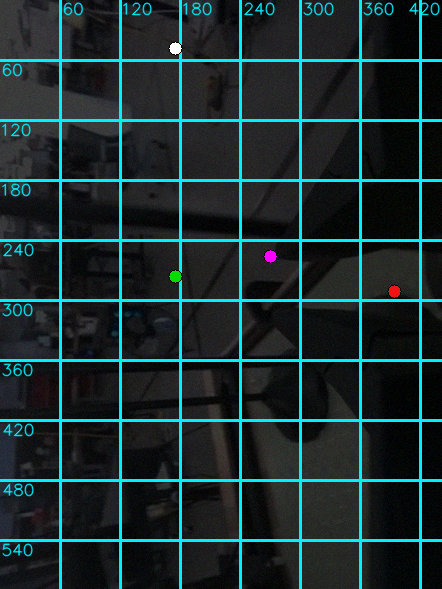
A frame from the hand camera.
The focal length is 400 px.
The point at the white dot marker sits 4.04 meters from the camera.
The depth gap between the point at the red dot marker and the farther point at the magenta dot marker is 2.10 meters.
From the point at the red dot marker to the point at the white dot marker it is 4.55 meters.
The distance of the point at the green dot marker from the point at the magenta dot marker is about 1.78 meters.
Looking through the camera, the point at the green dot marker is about 3.94 meters away.
